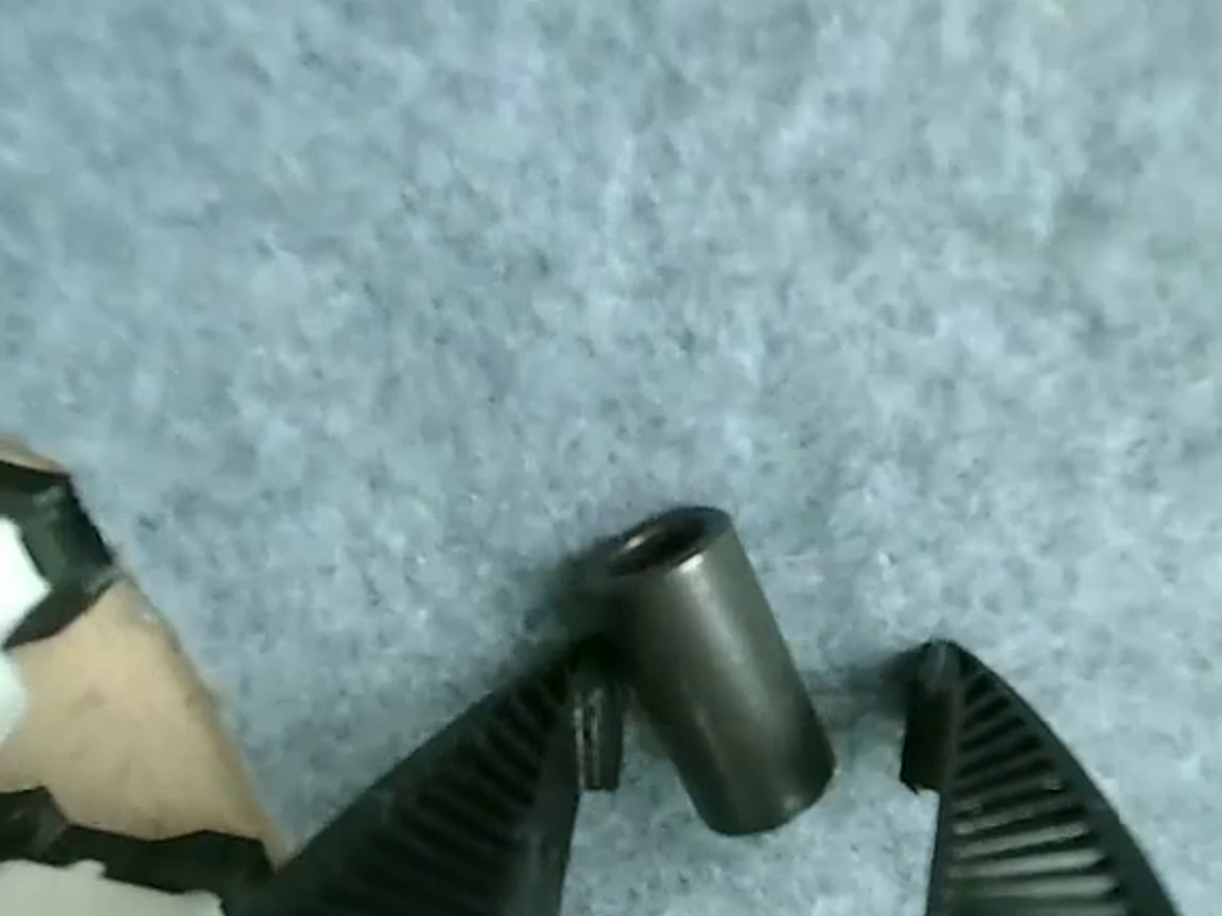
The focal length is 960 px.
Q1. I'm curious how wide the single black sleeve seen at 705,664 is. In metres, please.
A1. Around 0.017m across.

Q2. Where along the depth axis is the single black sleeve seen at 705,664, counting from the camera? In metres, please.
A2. It's roughly 0.101m from the lens.

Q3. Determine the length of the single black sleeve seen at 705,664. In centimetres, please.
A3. Roughly 3.7cm.

